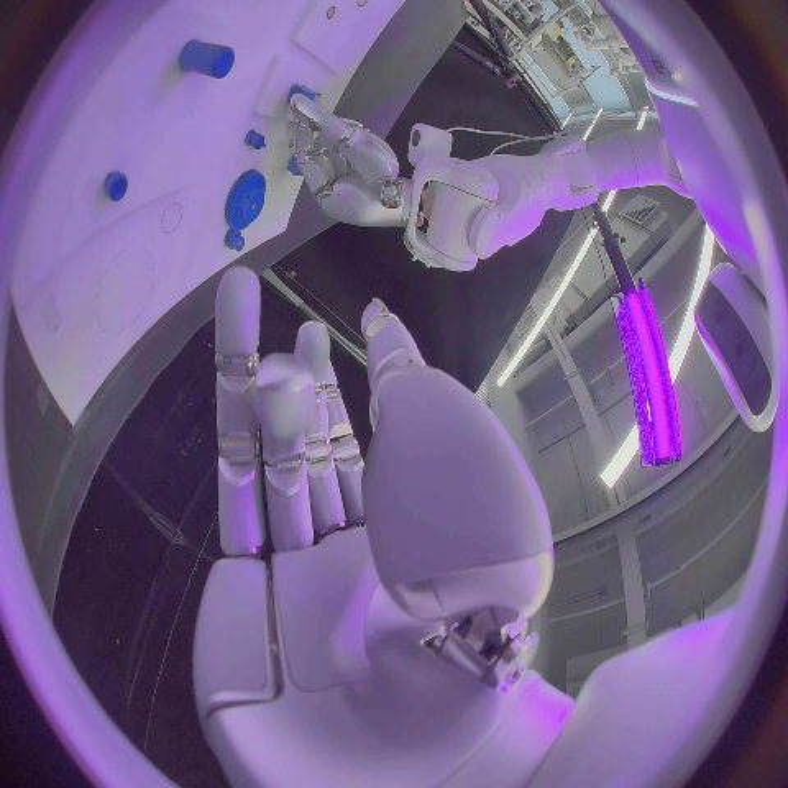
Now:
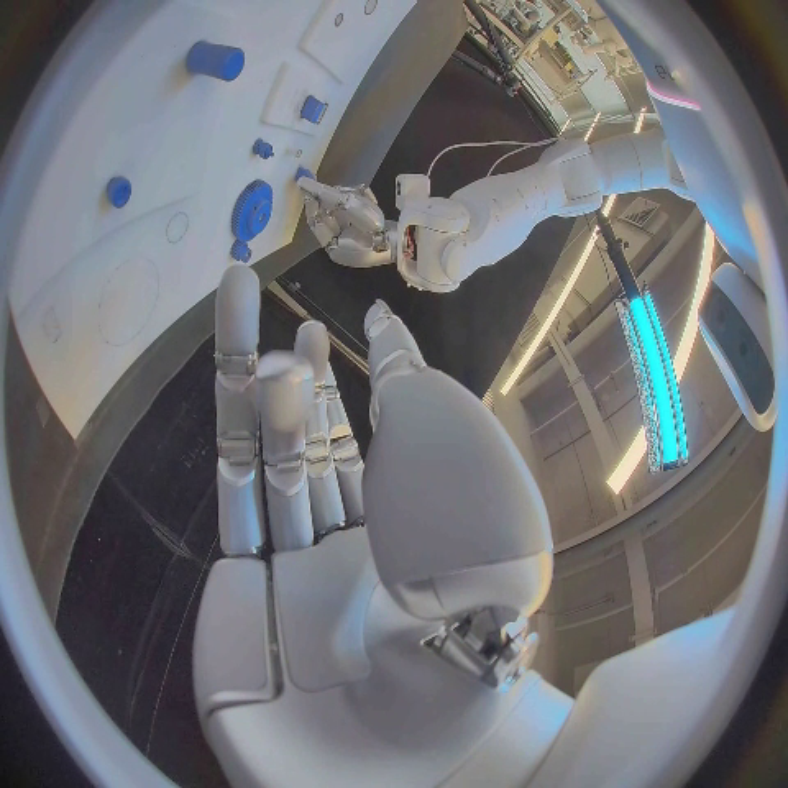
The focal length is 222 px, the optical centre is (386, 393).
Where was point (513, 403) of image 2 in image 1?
[508, 394]
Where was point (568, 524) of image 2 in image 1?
[562, 516]
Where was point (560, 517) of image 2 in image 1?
[554, 510]
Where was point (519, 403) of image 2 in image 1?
[515, 394]
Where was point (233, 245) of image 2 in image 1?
[227, 233]
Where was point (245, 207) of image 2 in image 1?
[238, 197]
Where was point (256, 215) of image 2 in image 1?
[250, 204]
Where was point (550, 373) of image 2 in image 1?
[546, 366]
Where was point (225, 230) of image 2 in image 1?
[219, 219]
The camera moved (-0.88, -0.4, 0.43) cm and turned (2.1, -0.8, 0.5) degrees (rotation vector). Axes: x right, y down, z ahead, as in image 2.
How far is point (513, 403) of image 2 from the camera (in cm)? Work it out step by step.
Match in image 1: (508, 394)
Lens distortion: too large to triangulate
Depth by eye: about 269.1 cm
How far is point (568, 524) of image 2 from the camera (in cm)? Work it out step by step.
Match in image 1: (562, 516)
Lens distortion: too large to triangulate
Depth by eye: about 172.9 cm
